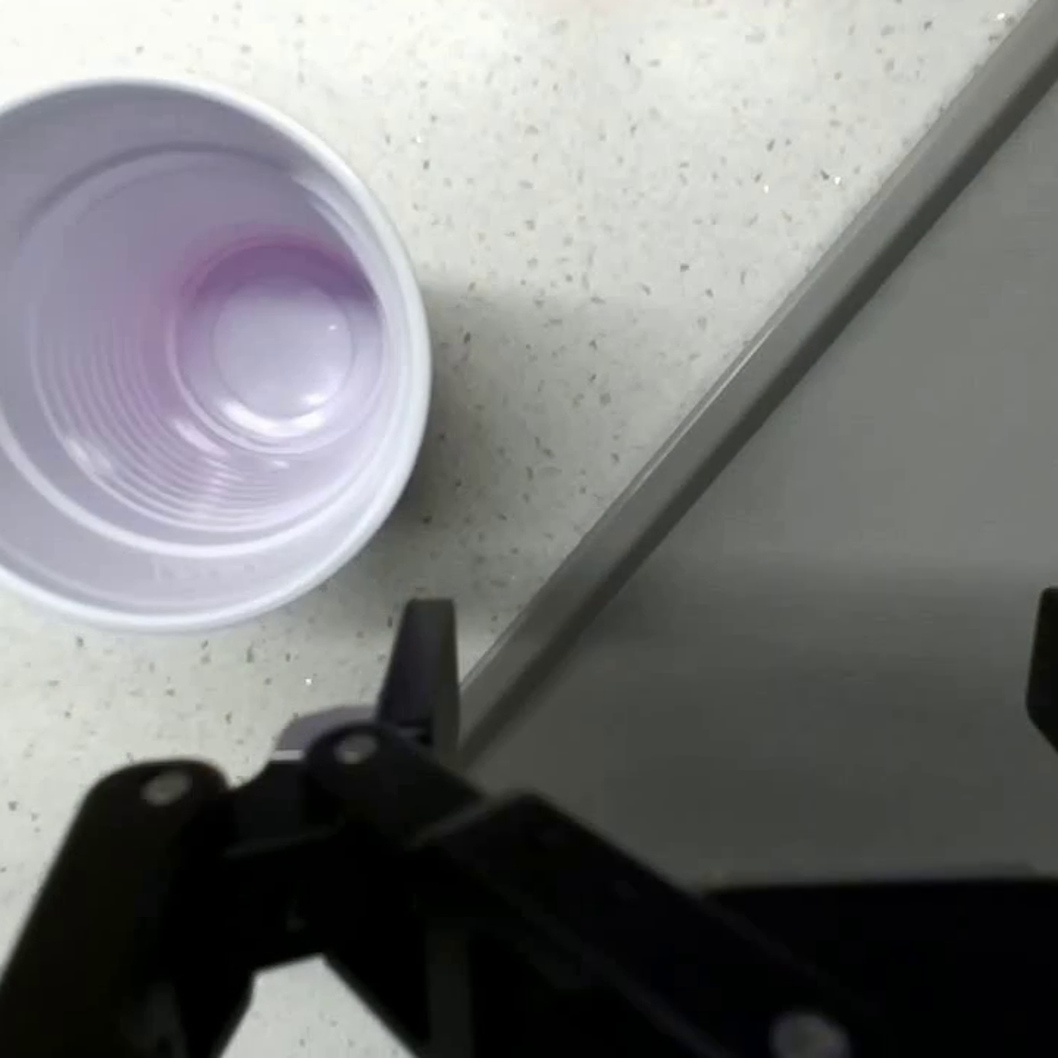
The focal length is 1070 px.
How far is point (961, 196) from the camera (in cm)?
29.1
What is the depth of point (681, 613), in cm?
30.7
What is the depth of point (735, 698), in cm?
31.3
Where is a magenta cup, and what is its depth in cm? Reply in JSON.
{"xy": [144, 340], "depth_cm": 26.8}
